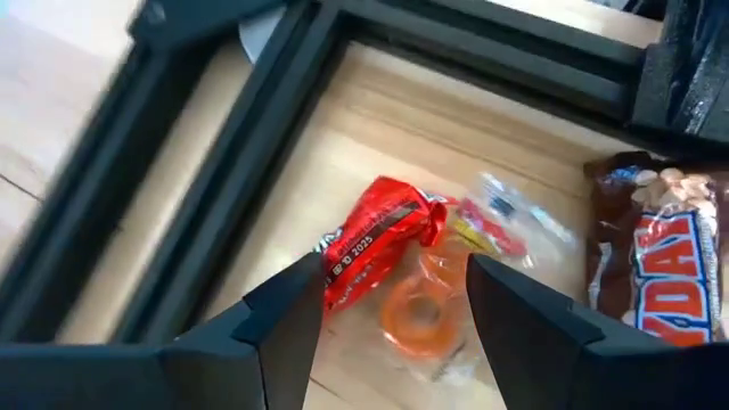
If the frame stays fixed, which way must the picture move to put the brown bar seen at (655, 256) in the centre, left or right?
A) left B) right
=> A
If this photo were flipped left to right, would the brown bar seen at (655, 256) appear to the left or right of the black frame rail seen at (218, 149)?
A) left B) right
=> A
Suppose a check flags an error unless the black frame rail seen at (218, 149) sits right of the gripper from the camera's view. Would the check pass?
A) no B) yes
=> A
